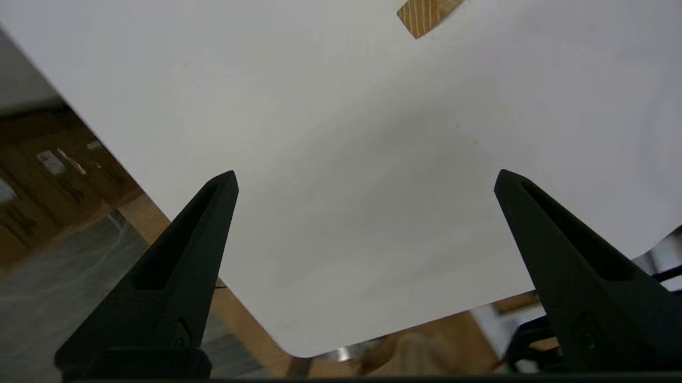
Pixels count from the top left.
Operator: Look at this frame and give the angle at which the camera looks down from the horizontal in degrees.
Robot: Roughly 62 degrees
